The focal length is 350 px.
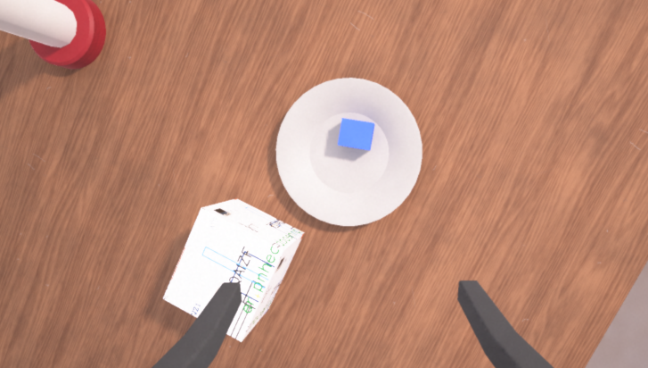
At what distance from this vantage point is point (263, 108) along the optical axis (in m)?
0.411

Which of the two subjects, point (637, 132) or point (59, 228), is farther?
point (59, 228)

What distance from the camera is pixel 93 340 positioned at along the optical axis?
18.80 inches

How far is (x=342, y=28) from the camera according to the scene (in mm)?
388

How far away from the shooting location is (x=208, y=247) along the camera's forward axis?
349 millimetres

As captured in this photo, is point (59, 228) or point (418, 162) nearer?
point (418, 162)

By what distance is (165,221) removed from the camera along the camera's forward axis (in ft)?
1.462

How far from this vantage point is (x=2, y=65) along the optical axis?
1.551ft

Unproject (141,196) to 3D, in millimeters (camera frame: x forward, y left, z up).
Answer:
(449, 223, -16)

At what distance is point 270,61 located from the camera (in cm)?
40.6

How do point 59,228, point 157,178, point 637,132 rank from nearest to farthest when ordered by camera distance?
point 637,132, point 157,178, point 59,228

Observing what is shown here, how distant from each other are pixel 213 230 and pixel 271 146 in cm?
11.9

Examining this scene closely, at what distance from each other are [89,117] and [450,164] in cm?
43.7

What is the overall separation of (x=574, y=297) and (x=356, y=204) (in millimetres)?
250

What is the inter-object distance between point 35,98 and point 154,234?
0.230m

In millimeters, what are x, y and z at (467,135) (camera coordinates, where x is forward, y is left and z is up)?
(370, -154, 52)

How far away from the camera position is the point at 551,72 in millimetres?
350
